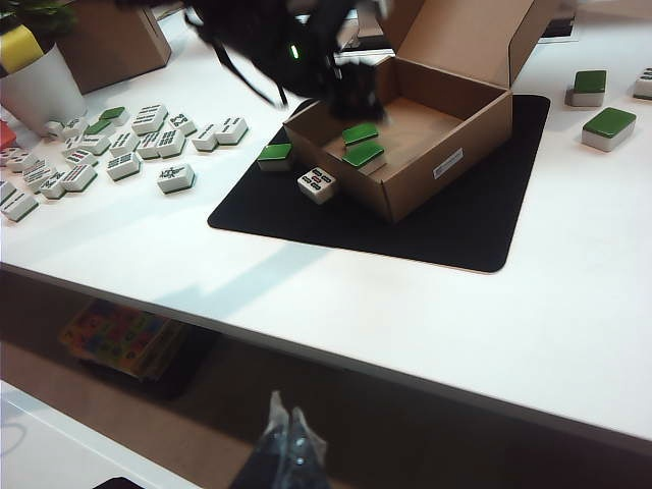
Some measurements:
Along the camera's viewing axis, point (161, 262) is 56.0 centimetres out.
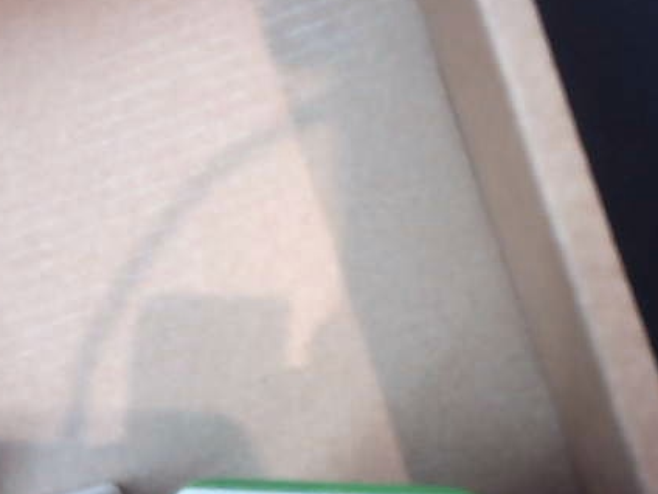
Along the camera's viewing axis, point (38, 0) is 14.5 centimetres out.
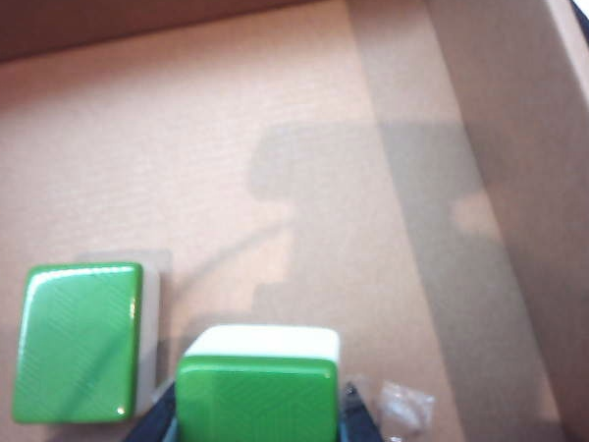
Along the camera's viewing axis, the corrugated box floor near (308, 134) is 15.7 centimetres out.
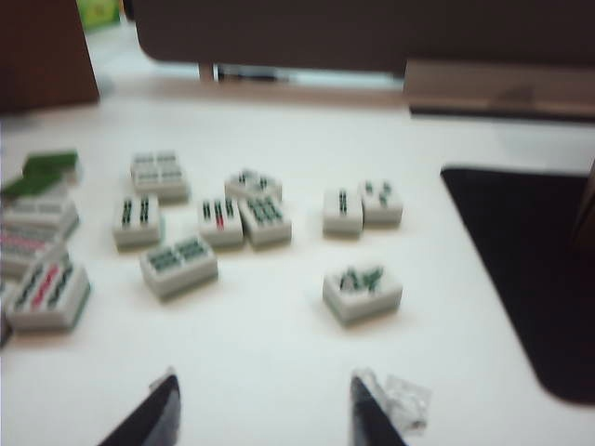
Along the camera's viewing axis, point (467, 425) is 21.8 centimetres out.
